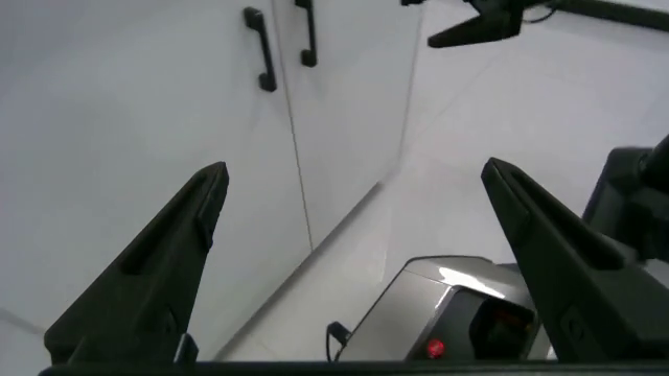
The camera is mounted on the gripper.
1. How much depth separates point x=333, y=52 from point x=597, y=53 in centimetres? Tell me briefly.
Depth difference is 94.3 cm.
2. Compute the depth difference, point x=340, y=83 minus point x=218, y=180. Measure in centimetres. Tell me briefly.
by 49.2 cm
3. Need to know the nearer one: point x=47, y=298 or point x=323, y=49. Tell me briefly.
Looks like point x=47, y=298.
